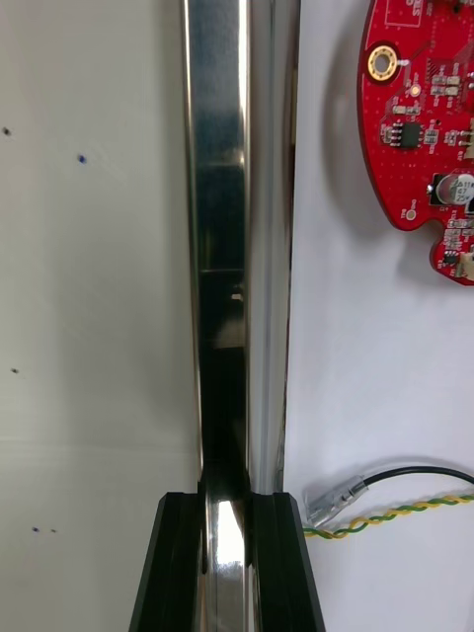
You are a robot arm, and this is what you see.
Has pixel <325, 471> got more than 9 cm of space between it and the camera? yes
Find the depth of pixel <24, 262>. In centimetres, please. approximately 11.1 cm
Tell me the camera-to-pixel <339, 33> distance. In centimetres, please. approximately 9.8 cm
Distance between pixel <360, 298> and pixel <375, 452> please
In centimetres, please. approximately 5.6 cm
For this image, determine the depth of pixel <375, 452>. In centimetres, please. approximately 13.4 cm
